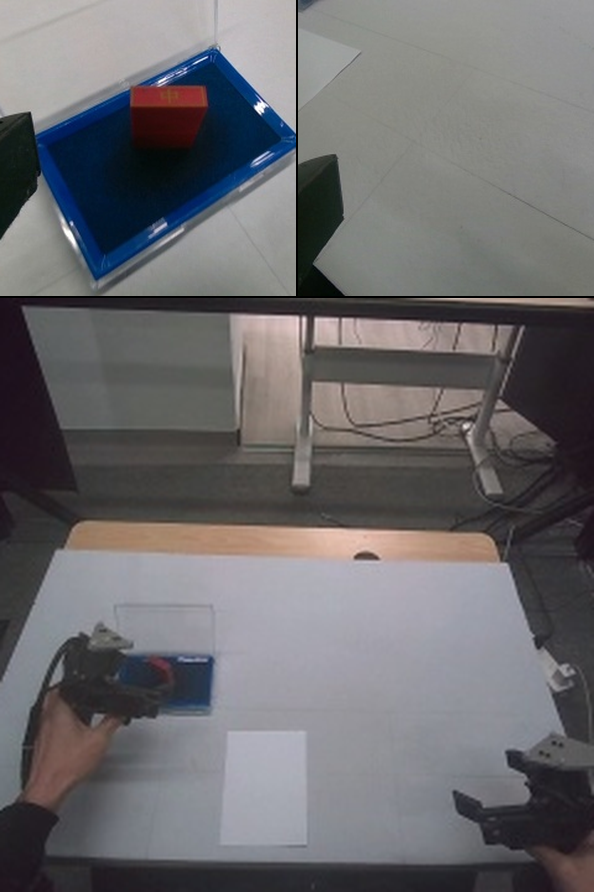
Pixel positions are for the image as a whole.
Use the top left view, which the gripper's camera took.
[INFO] the small red block seen at 169,115 real width (cm): 3.3
